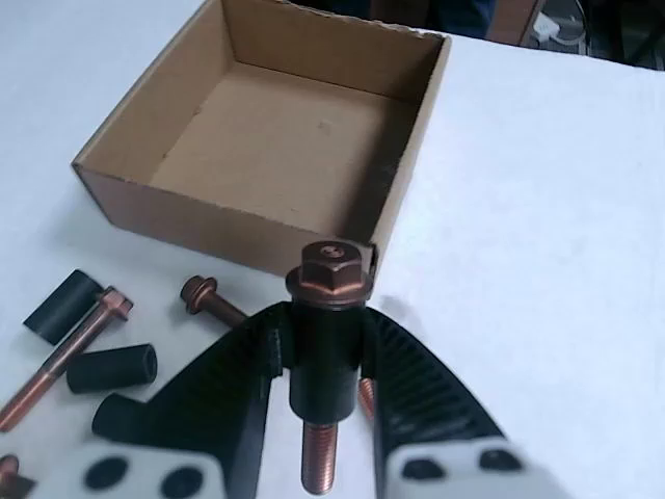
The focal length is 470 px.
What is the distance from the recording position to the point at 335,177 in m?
0.291

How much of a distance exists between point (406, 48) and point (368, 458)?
0.788 ft

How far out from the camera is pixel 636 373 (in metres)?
0.224

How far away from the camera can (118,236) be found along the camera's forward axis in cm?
26.6

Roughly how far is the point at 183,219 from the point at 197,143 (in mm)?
87

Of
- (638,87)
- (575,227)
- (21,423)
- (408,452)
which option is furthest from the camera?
(638,87)

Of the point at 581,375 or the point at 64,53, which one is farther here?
the point at 64,53

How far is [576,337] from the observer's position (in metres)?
0.232

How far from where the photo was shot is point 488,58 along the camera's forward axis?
349 mm

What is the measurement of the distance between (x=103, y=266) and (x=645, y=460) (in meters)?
0.279

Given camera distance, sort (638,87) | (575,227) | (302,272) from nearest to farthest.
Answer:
(302,272)
(575,227)
(638,87)

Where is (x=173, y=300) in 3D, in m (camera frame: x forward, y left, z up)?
(0.239, 0.086, -0.026)

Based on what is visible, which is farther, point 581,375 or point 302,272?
point 581,375

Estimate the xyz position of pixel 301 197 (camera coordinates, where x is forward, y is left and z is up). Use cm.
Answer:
(28.1, 2.4, 3.2)

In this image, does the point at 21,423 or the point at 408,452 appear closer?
the point at 408,452

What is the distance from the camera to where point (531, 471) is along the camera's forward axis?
0.245ft

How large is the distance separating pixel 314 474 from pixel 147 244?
0.548 ft

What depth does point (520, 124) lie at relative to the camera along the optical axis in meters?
0.312

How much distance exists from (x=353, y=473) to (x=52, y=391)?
142 millimetres

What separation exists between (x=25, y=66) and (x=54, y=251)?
0.579 ft

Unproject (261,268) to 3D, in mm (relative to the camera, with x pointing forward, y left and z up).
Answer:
(251, 43, -10)

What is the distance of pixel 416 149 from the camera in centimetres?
25.6

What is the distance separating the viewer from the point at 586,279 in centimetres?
25.0
